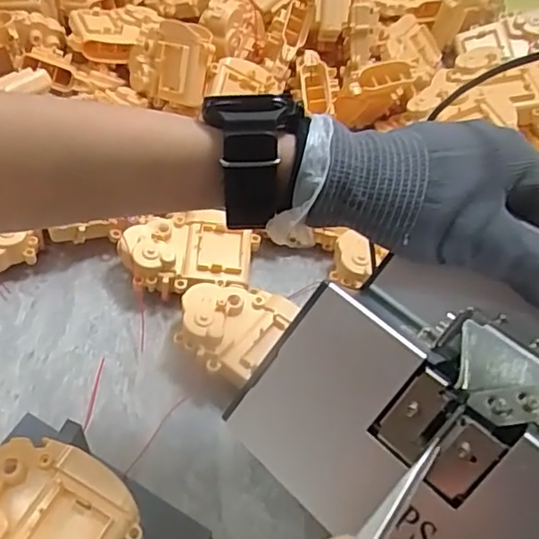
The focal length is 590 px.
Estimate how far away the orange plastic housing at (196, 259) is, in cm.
45.4
